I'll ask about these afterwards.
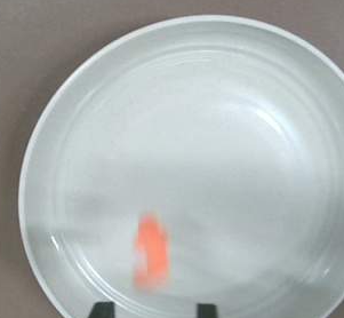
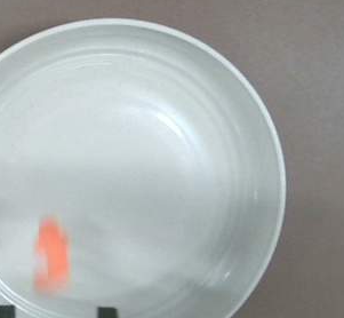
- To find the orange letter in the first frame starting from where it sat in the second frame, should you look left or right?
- right
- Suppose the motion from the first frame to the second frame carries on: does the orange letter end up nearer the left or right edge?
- left
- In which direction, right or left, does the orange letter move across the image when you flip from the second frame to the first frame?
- right
